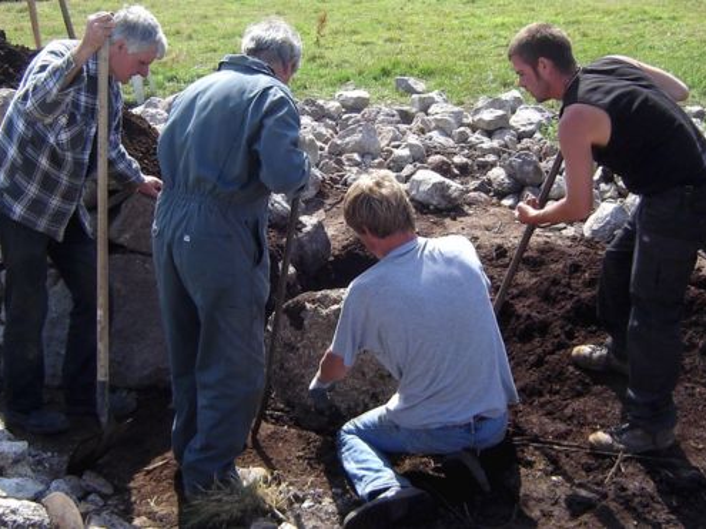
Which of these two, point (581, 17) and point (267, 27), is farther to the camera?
point (581, 17)

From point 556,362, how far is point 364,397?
3.49 ft

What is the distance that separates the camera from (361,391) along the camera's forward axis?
5.27 metres

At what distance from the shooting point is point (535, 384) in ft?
18.0

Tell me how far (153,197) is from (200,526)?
6.58 feet

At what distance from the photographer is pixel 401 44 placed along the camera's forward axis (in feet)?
44.1

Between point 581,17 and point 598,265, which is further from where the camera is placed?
point 581,17

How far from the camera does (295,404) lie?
545 cm

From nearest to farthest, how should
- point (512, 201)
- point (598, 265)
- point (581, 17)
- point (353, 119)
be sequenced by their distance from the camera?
point (598, 265), point (512, 201), point (353, 119), point (581, 17)

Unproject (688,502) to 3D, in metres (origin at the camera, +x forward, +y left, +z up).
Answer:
(4.58, -1.42, -1.01)

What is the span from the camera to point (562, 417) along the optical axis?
524 cm

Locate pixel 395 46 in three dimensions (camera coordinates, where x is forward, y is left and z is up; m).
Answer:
(13.35, -0.53, 2.72)

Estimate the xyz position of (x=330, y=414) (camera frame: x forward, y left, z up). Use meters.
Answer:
(5.33, 0.11, -0.75)

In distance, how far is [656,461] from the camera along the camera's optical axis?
4844 millimetres

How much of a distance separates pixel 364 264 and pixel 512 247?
0.97m

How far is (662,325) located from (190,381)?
206 centimetres

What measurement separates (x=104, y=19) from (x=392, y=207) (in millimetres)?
1511

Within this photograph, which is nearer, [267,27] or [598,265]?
[267,27]

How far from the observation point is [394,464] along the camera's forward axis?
16.0 feet

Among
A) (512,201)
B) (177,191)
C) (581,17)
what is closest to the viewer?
(177,191)

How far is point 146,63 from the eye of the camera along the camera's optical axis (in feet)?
15.9

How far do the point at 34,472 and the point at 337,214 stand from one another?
3256 millimetres

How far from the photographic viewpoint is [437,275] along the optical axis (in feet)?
13.9
